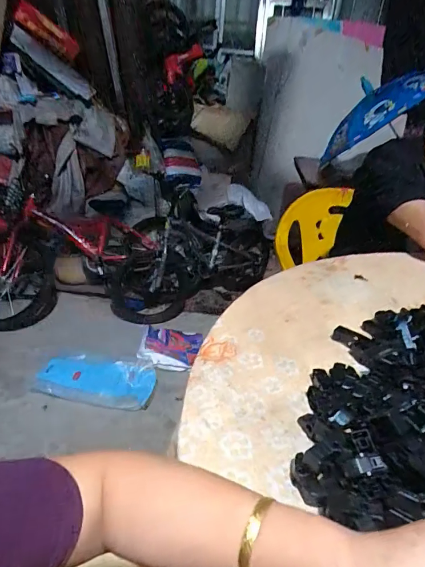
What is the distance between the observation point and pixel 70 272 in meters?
1.801

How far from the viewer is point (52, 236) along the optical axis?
1.696 m

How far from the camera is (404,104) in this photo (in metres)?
2.071

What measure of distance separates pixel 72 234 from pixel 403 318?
146.6cm

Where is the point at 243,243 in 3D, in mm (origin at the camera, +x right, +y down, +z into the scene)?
(182, -239, 2278)

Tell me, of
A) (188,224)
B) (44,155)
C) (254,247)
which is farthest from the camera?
(254,247)

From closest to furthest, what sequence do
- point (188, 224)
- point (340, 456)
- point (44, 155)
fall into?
point (340, 456) < point (44, 155) < point (188, 224)

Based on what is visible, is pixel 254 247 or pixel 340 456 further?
pixel 254 247

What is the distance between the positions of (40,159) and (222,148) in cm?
140.0

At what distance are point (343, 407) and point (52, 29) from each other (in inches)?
48.44

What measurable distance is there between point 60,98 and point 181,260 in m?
0.919

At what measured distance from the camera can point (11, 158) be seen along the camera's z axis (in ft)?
4.999

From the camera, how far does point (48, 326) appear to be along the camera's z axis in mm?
1657

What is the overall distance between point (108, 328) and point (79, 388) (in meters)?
0.395

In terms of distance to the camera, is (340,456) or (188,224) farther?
(188,224)

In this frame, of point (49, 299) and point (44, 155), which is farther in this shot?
point (49, 299)

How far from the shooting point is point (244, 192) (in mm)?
2443

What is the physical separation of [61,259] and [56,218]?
0.658 feet

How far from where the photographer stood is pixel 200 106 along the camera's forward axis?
2.661 metres

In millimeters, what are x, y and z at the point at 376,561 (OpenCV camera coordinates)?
(94, 159, 219)

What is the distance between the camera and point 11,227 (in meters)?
1.629

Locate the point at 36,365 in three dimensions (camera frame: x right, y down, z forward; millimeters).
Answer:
(-681, 317, 1481)

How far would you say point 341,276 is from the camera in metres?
0.784
